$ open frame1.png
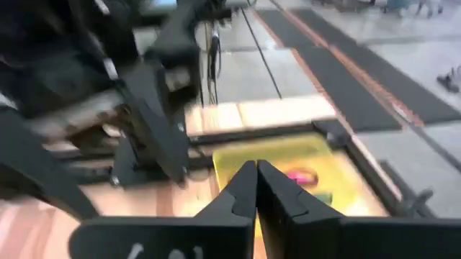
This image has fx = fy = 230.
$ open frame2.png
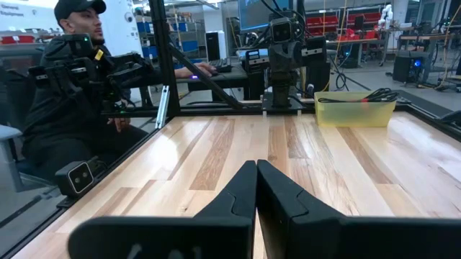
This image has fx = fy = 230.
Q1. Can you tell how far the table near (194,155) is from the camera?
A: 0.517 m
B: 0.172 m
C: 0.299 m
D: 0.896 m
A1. A: 0.517 m

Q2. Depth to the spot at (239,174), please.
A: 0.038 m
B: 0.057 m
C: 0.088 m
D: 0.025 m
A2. C: 0.088 m

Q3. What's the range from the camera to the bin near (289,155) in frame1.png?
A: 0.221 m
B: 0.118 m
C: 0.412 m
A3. C: 0.412 m

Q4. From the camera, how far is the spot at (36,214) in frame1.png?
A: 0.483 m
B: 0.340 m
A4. B: 0.340 m

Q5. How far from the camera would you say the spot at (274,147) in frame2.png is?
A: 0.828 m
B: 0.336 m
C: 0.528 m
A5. C: 0.528 m

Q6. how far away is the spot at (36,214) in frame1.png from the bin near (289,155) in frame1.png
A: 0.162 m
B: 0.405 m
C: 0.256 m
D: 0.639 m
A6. B: 0.405 m

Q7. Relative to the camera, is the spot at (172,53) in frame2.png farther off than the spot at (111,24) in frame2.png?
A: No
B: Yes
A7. A: No

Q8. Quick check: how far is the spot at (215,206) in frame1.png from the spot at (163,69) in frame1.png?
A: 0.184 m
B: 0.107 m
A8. B: 0.107 m

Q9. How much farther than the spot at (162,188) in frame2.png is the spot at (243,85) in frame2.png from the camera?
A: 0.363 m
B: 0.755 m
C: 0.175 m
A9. B: 0.755 m

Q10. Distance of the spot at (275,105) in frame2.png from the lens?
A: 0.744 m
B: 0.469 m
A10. A: 0.744 m

